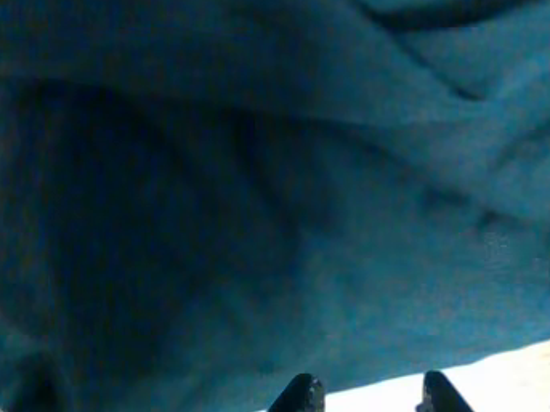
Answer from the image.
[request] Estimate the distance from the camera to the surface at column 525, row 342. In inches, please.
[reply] 6.2 inches
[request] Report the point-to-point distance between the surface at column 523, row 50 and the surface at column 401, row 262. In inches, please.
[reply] 2.9 inches
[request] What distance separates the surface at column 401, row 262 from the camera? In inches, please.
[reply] 5.8 inches
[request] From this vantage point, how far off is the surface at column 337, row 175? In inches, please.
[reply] 5.7 inches
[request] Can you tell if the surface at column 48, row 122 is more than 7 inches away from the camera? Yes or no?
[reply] no
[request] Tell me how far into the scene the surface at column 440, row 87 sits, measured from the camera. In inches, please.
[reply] 5.7 inches
